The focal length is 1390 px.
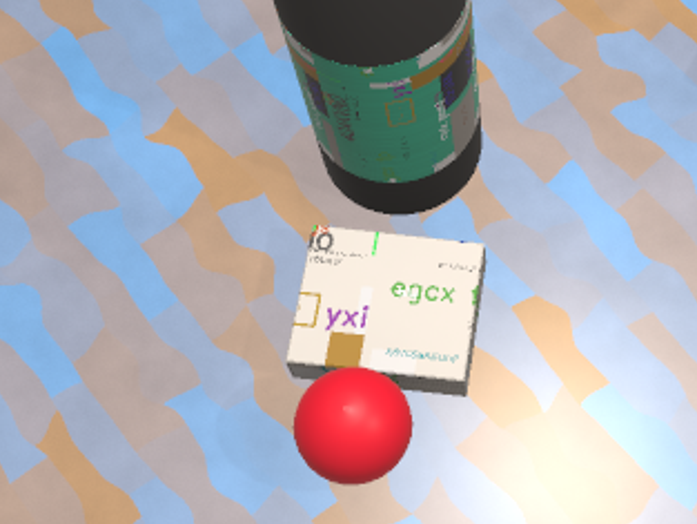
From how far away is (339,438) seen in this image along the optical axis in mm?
657

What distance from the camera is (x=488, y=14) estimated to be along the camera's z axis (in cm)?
79.9

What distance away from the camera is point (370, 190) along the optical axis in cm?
73.5

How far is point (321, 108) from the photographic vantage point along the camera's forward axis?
2.208 feet

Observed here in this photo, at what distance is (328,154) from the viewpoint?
729 millimetres
